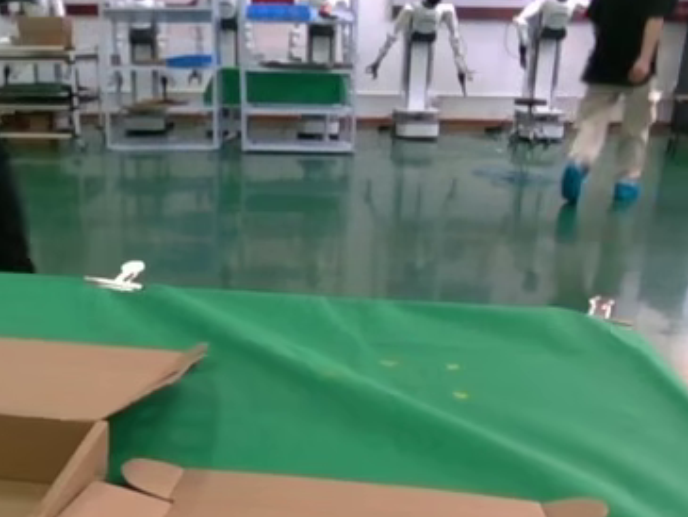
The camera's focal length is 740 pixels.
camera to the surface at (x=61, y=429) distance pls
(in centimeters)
46.1 centimeters
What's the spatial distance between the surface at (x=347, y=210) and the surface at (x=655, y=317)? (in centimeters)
167.4 centimeters
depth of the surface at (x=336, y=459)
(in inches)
20.9 inches
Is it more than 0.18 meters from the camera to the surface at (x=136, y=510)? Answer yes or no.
yes
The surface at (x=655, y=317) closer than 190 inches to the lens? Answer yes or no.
yes
